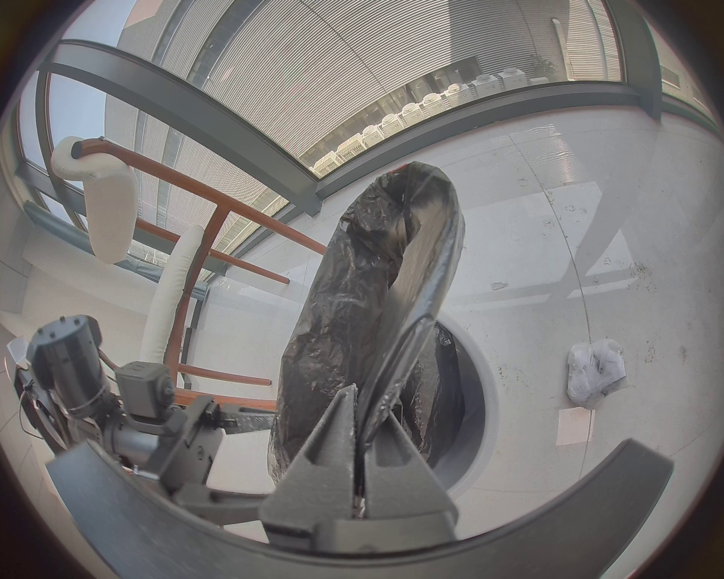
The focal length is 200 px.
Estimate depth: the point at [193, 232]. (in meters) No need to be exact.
The point at [193, 232] is at a depth of 0.28 m.
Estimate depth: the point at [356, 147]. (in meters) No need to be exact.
The point at [356, 147] is at a depth of 0.63 m.
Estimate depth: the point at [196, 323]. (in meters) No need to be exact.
The point at [196, 323] is at a depth of 1.96 m.
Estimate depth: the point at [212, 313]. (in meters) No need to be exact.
The point at [212, 313] is at a depth of 1.56 m.
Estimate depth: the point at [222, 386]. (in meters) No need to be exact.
The point at [222, 386] is at a depth of 0.98 m.
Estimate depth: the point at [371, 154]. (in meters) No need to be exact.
The point at [371, 154] is at a depth of 0.63 m.
